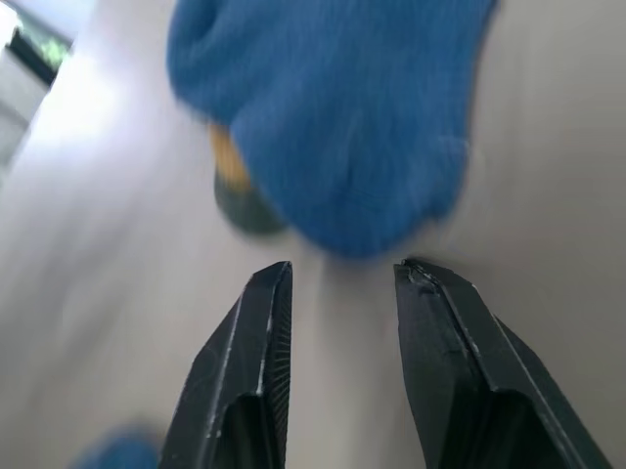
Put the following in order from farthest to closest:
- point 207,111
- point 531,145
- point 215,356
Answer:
point 207,111
point 531,145
point 215,356

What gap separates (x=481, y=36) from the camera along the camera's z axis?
0.357 feet

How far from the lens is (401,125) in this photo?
0.102 meters

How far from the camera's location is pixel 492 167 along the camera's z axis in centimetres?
9.7

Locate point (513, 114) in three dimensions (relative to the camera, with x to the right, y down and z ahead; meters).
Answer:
(0.053, -0.031, 0.098)

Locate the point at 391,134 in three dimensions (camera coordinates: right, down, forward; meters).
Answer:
(0.022, -0.027, 0.101)

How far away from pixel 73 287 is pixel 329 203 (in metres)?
0.215

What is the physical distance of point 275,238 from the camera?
0.138 m

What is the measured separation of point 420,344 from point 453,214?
0.129 ft

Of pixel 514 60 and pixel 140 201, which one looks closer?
pixel 514 60

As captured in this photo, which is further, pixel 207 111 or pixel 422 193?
pixel 207 111

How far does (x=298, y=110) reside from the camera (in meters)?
0.104

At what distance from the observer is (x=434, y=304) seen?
71 millimetres

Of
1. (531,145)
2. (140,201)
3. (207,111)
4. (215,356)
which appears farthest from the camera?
(140,201)

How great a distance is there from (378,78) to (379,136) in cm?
1.7

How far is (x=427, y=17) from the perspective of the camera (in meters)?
0.105

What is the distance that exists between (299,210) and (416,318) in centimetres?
4.2

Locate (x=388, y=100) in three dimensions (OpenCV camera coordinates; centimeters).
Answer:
(2.2, -3.6, 10.3)

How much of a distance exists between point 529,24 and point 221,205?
122 mm

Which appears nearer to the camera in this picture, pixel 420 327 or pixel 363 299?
pixel 420 327

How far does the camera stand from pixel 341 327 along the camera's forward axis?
0.105 meters

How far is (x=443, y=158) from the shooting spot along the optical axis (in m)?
0.099

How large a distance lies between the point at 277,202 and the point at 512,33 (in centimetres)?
8.0
